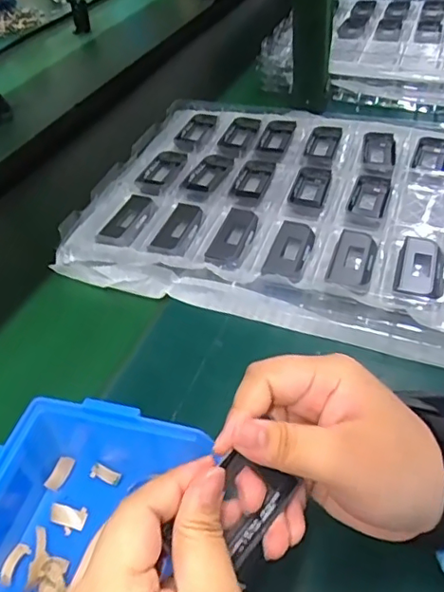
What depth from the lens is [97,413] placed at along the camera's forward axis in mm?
351

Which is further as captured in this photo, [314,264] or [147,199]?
[147,199]

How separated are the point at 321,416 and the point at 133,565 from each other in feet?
0.363

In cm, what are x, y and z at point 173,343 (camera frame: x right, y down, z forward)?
(-4.3, 4.1, 47.4)

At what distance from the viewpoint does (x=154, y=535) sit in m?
0.222

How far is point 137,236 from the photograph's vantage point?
52.9 cm

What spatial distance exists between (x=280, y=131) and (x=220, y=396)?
0.376m

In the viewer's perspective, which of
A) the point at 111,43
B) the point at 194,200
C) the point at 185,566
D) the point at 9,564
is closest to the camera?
the point at 185,566

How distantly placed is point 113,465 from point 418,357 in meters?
0.250

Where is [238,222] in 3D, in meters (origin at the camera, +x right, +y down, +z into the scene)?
(0.017, -0.074, 0.528)

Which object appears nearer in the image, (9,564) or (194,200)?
(9,564)

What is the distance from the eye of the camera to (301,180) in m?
0.576

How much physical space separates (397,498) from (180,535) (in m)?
0.101

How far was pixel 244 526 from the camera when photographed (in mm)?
258

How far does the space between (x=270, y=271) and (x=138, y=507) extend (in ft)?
0.913

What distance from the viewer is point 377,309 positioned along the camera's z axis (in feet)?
1.451

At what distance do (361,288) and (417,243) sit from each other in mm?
91

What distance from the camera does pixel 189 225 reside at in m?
0.532

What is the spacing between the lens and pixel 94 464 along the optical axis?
1.280 ft

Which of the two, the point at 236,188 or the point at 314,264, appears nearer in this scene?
the point at 314,264

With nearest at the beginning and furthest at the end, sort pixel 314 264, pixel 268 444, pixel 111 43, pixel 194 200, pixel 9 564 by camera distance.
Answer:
pixel 268 444 → pixel 9 564 → pixel 314 264 → pixel 194 200 → pixel 111 43

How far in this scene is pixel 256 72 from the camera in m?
0.780

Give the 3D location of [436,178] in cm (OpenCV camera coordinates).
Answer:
(23.1, -12.6, 55.2)
